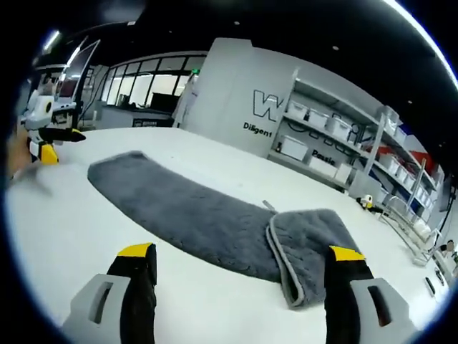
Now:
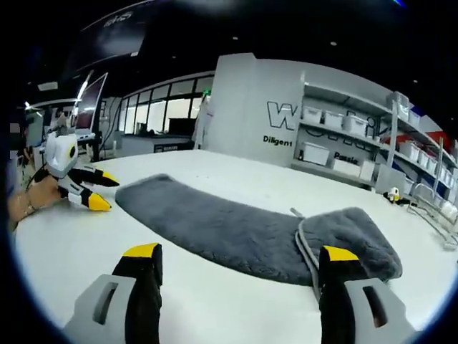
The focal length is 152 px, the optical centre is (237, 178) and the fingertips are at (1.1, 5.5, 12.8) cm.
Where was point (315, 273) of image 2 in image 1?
[284, 270]
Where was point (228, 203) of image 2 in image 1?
[202, 189]
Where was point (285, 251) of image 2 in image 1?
[255, 245]
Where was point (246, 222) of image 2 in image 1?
[219, 211]
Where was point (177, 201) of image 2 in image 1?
[150, 181]
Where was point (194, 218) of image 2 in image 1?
[166, 203]
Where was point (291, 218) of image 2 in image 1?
[264, 211]
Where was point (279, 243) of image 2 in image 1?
[250, 236]
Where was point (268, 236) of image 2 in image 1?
[240, 228]
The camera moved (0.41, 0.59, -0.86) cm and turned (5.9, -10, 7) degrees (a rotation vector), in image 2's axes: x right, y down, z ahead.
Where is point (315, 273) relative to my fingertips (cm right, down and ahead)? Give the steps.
Match in image 1: (284, 270)
Lens distortion: too large to triangulate
Estimated depth ≈ 14.3 cm
Right of the camera ≈ 9.8 cm
Down from the camera ≈ 11.8 cm
From the fingertips = (right, down, depth) - fingertips = (9.8, 11.8, 14.3) - (1.1, 5.5, 12.8) = (8.7, 6.3, 1.5) cm
Between the fingers? no
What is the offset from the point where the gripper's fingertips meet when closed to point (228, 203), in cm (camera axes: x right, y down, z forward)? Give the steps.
Match in image 1: (202, 189)
Lens distortion: small
Corrected for the turn = (202, 189) rotated by (-5.9, 10, -7) degrees = (231, 207)
Parallax in y = 207 - 203 = 4 px, too small to triangulate
Estimated depth ≈ 31.3 cm
Right of the camera = (x - centre x) × depth / focal length = (228 - 237) × 31.3 / 152 = -1.9 cm
Down from the camera = (y - centre y) × depth / focal length = (203 - 178) × 31.3 / 152 = 5.1 cm
From the fingertips = (right, down, depth) - fingertips = (-1.9, 5.1, 31.3) - (1.1, 5.5, 12.8) = (-3.0, -0.4, 18.5) cm
Between the fingers? no
